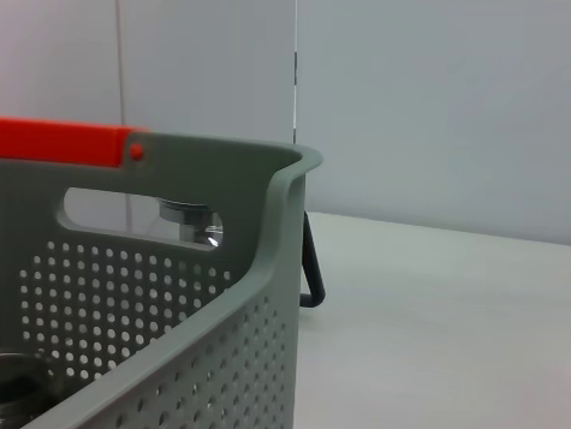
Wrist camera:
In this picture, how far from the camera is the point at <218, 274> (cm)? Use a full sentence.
The estimated depth of the point at <218, 274> from the camera is 40.2 cm.
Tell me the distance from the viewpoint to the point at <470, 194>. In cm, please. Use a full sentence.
The camera is separated from the point at <470, 194> by 88.4 cm.
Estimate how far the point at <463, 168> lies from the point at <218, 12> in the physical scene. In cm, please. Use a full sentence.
In the real scene, the point at <218, 12> and the point at <463, 168> are separated by 37.3 cm, point to point.
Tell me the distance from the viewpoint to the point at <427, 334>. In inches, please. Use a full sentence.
Relative to the camera, the point at <427, 334> sits at a depth of 23.6 in.
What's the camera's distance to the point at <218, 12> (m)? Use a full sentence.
From the viewpoint of this photo, the point at <218, 12> is 0.950 m away.
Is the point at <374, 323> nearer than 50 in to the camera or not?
Yes.
